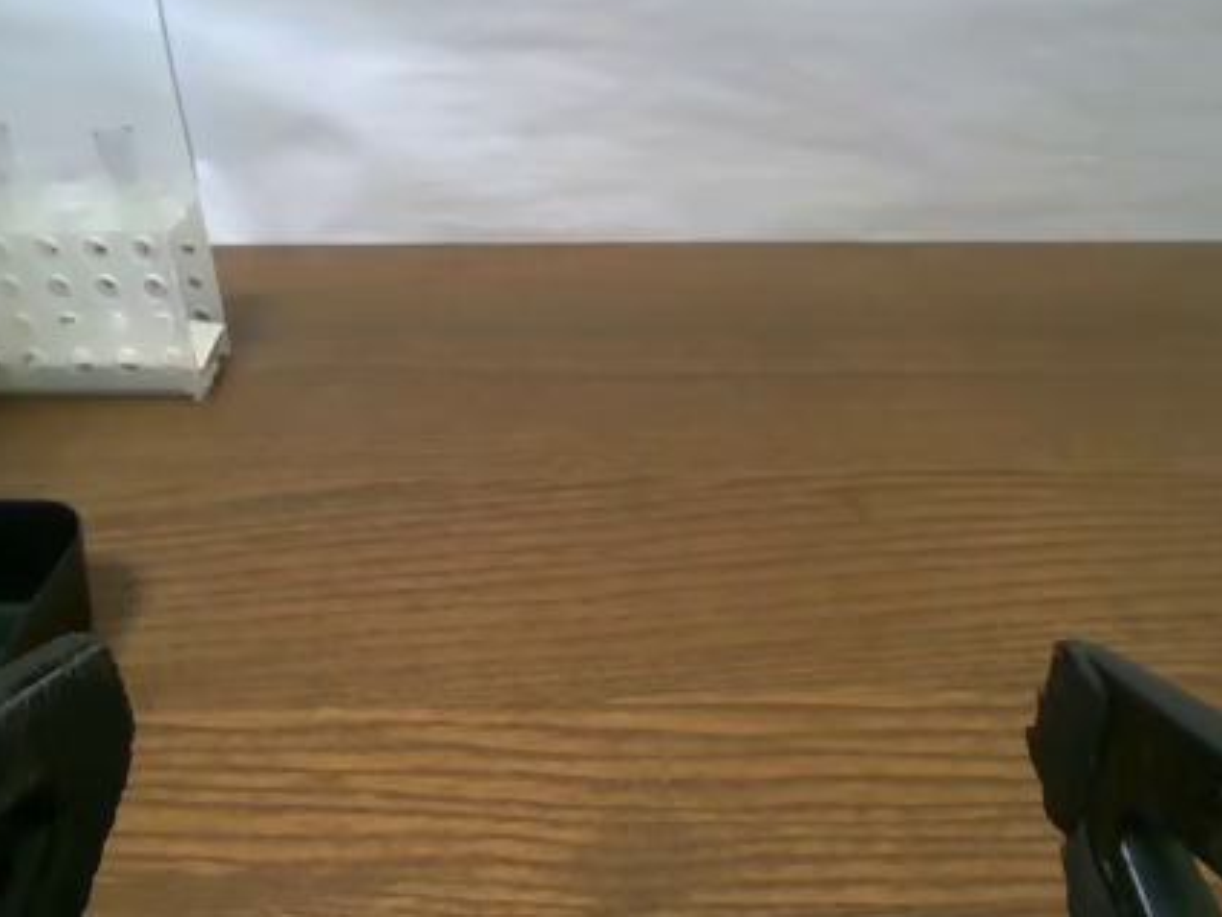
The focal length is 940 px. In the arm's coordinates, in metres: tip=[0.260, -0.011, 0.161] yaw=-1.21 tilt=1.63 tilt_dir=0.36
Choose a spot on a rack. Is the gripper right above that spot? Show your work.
Rack: pixel (1, 298)
Going straight down, the gripper lands: below the picture
Offset right in the picture ≈ -0.284 m
Offset up in the picture ≈ 0.304 m
Picture right, in the arm's axes = (cos(yaw), sin(yaw)) = (cos(-1.21), sin(-1.21)) = (0.353, -0.936)
Picture up, in the arm's axes = (-sin(yaw), cos(yaw)) = (0.936, 0.353)
Move = offset right × picture right + offset up × picture up = -0.284 × (0.353, -0.936) + 0.304 × (0.936, 0.353) = (0.184, 0.373) m
Goal = tip + move = (0.260, -0.011) + (0.184, 0.373) = (0.444, 0.362) m
Distance to move = √(0.184² + 0.373²) = 0.416 m
Lined up (within 0.02 m)? 0.416 ≥ 0.02, so no
